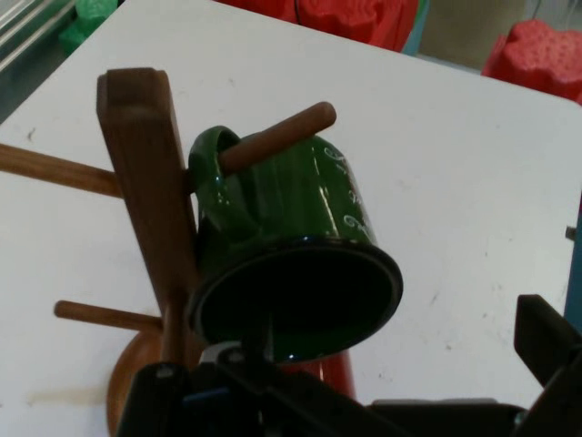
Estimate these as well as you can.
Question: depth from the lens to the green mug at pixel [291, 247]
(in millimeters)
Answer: Close to 201 mm.

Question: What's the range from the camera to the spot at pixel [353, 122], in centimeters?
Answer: Its depth is about 62.0 cm.

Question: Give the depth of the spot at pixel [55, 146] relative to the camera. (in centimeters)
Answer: 58.6 cm or so.

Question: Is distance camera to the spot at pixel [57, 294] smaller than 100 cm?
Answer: yep

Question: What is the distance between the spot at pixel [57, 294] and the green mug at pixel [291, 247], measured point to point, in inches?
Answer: Straight line: 14.1 in.

